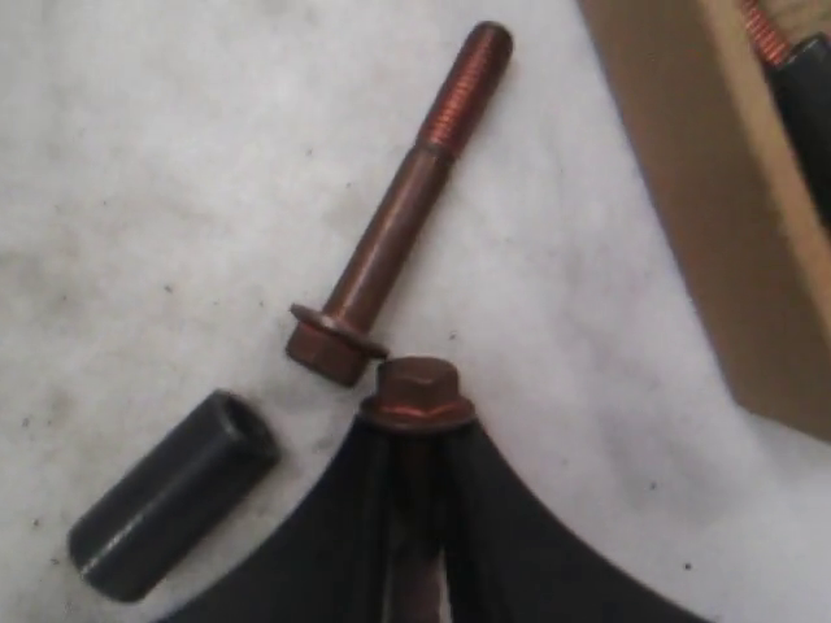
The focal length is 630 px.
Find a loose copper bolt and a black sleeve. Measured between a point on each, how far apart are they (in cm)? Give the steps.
Loose copper bolt: at (391, 232), depth ≈ 11.8 cm
Black sleeve: at (175, 495), depth ≈ 11.0 cm
Offset in the image plane ≈ 5.9 cm
Depth offset = 11.8 − 11.0 = 0.8 cm
Distance = √(offset in the image plane² + depth offset²) = √(5.9² + 0.8²) = 6.0 cm
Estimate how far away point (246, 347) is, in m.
0.12
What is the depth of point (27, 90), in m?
0.12
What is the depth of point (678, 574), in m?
0.14
